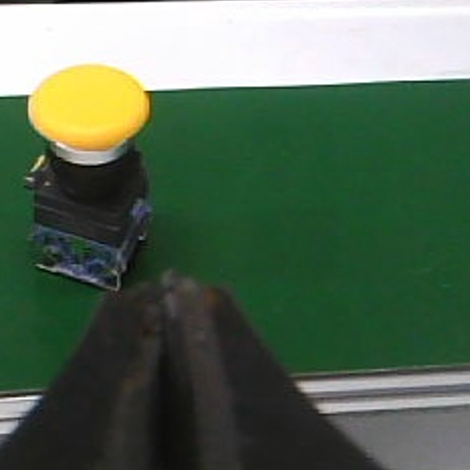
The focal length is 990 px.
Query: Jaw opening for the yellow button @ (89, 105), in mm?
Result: around 38 millimeters
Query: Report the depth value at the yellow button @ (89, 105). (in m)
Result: around 0.317 meters
